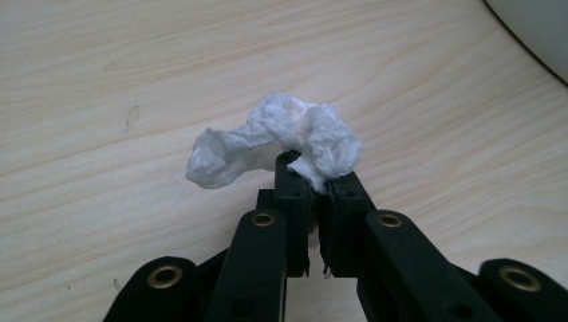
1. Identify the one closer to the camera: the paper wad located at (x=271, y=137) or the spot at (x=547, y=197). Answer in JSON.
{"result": "paper wad located at (x=271, y=137)"}
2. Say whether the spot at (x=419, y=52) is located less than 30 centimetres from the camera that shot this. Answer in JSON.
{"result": true}
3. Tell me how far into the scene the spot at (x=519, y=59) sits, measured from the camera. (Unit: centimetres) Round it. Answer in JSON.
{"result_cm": 18}
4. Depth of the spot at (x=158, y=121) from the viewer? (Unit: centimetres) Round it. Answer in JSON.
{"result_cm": 15}
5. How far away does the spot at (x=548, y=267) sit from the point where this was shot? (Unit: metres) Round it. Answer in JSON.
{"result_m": 0.13}
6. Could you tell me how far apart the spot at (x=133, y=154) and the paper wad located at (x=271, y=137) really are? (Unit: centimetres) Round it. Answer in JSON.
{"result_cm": 8}
